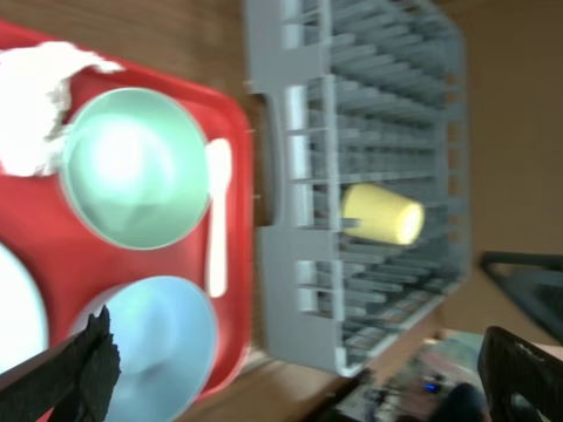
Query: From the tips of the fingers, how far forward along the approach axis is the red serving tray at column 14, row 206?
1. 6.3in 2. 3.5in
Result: 1.
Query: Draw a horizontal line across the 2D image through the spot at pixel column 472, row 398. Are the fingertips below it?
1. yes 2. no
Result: 2.
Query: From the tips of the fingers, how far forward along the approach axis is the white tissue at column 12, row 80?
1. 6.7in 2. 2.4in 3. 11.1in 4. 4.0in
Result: 1.
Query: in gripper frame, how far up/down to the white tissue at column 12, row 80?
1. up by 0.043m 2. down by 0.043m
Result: 1.
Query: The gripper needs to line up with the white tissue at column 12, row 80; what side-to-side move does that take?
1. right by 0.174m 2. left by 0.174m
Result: 2.
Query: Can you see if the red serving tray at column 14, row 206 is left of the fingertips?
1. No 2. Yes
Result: 2.
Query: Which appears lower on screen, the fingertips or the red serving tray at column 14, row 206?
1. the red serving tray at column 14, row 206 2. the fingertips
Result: 2.
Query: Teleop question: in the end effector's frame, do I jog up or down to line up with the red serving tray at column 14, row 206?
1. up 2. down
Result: 2.
